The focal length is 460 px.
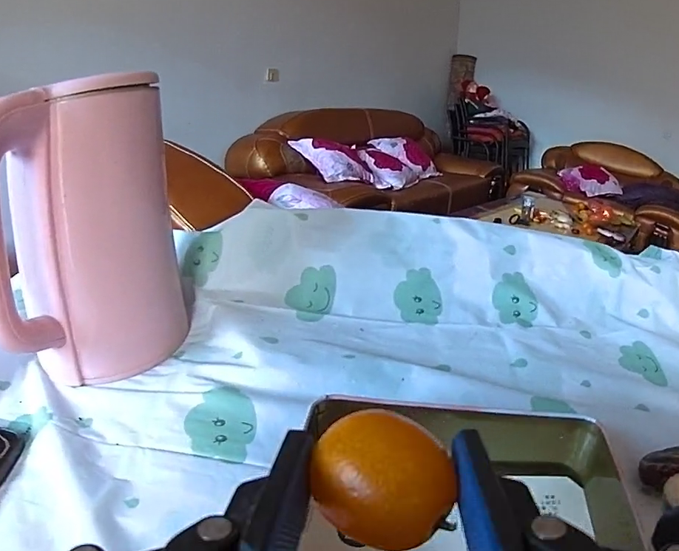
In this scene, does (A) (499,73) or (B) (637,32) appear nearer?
(B) (637,32)

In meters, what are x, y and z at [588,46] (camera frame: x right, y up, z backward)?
(2.323, 2.332, -3.517)

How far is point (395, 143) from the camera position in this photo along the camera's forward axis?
10.312ft

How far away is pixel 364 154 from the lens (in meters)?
2.776

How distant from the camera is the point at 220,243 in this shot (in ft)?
1.401

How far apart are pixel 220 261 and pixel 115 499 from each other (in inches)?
10.31

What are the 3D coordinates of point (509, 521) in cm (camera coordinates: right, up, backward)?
(3.2, -4.7, -7.3)

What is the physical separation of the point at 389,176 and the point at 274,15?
1.364m

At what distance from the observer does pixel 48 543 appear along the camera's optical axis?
0.530 feet

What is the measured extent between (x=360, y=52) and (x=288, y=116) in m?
1.032

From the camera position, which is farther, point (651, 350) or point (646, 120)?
point (646, 120)

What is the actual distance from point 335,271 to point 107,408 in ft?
0.760

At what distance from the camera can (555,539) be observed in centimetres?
6.4

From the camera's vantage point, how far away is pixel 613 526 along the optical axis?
153 mm

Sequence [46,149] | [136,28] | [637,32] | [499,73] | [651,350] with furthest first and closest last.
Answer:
[499,73] → [637,32] → [136,28] → [651,350] → [46,149]

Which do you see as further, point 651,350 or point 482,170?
point 482,170

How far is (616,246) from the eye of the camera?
5.737ft

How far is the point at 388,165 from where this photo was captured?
112.56 inches

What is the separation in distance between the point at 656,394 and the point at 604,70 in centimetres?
445.0

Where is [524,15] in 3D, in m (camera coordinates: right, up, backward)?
(1.789, 2.742, -3.821)

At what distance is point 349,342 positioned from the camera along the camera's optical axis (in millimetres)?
353

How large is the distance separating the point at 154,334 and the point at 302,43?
10.133 ft

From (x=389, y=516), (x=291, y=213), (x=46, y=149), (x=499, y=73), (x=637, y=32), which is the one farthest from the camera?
(x=499, y=73)
